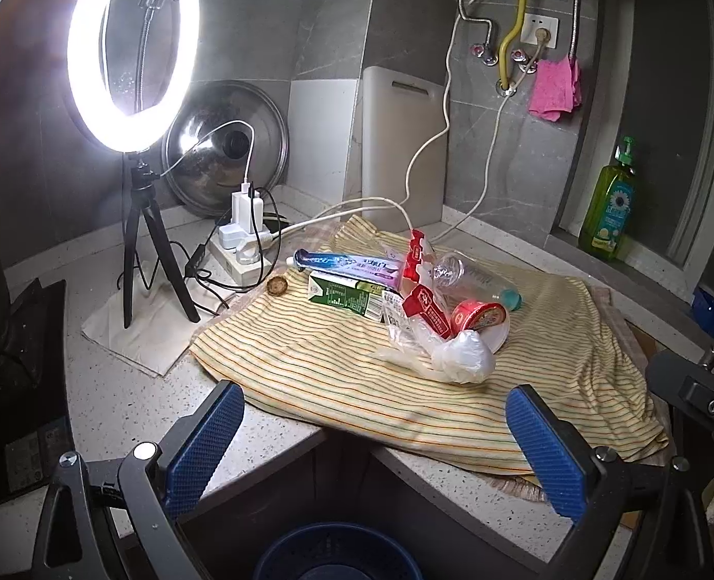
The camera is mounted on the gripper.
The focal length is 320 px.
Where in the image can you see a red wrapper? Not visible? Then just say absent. (425, 307)
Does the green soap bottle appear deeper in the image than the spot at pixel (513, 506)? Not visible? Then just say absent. Yes.
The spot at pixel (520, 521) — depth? 199 mm.
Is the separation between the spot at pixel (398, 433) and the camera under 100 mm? No.
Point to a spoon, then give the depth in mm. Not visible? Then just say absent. absent
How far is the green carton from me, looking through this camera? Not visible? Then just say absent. 408 mm.
